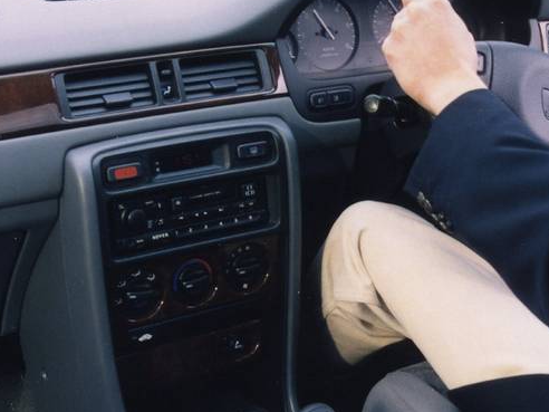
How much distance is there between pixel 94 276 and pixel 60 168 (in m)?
0.21

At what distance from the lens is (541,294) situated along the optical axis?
4.24 ft

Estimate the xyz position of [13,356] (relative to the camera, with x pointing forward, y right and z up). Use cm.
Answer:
(304, -64, -37)

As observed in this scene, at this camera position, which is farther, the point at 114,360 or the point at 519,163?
the point at 114,360

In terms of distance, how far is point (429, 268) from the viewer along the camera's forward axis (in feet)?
6.60

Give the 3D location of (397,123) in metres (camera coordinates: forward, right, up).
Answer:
(2.36, 0.24, 0.16)

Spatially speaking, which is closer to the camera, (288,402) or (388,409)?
(388,409)

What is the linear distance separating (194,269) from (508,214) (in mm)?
1199

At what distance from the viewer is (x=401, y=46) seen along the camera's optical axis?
1635mm

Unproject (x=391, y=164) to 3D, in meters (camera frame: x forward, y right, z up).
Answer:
(2.46, 0.24, 0.09)

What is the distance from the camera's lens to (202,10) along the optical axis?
2.38 metres

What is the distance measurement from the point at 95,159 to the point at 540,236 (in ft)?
3.67

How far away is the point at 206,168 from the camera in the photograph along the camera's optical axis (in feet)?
7.70

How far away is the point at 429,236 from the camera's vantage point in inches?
83.1

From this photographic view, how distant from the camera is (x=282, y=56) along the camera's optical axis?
2461mm

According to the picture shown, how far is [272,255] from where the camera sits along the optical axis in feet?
8.23

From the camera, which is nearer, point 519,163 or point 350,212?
point 519,163

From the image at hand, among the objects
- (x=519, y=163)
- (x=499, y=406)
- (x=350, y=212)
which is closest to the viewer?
(x=519, y=163)

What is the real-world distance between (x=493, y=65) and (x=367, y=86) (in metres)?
0.51

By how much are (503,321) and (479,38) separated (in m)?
0.93

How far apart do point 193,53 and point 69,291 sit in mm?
520

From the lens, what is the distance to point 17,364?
120 inches

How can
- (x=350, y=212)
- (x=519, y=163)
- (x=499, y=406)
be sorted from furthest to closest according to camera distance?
(x=350, y=212)
(x=499, y=406)
(x=519, y=163)
